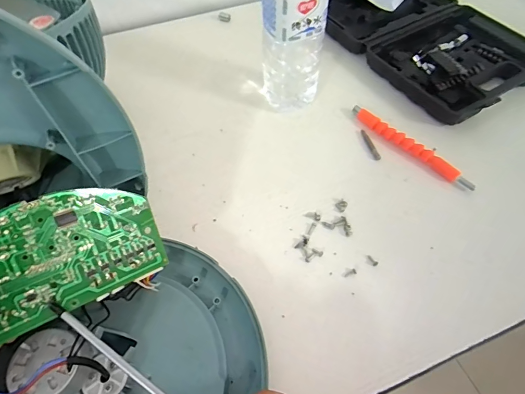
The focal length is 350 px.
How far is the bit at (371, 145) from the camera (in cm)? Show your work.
Endpoints: (361, 130), (378, 160)
Physical size ≈ 4.3 cm
Size in pixels = sqrt((378 - 361)^2 + (160 - 130)^2) = 34 px
Distance = focal length * physical size / size in pixels = 350 * 4.3 / 34 = 44.3 cm
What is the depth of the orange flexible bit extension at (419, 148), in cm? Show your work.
Endpoints: (353, 108), (474, 188)
Physical size ≈ 17.5 cm
Size in pixels = sqrt((474 - 353)^2 + (188 - 108)^2) = 145 px
Distance = focal length * physical size / size in pixels = 350 * 17.5 / 145 = 42.2 cm
